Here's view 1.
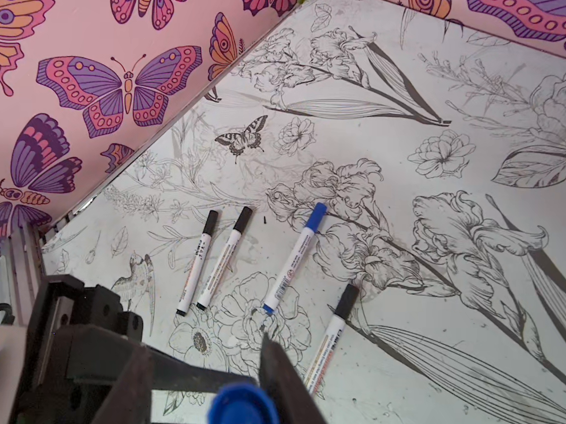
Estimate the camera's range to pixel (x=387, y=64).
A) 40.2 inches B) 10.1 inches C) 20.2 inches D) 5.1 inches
C
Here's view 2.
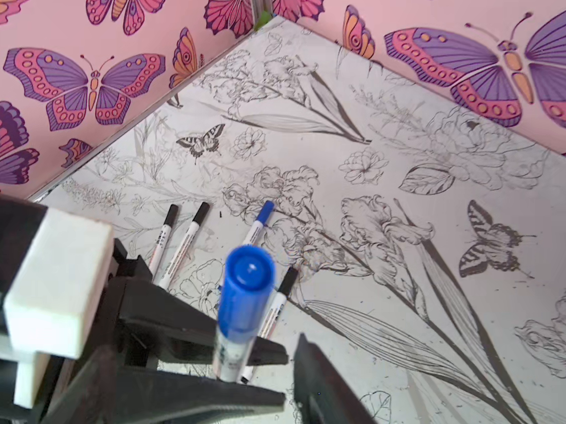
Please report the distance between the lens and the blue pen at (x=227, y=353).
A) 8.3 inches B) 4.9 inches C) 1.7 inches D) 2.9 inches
B
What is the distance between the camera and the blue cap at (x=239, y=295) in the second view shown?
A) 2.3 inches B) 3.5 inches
B
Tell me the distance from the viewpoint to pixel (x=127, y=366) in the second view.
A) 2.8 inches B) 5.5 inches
B
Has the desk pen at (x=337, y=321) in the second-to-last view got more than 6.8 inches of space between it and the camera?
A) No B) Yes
B
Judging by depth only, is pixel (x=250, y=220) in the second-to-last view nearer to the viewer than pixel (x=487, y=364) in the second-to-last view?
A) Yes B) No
B
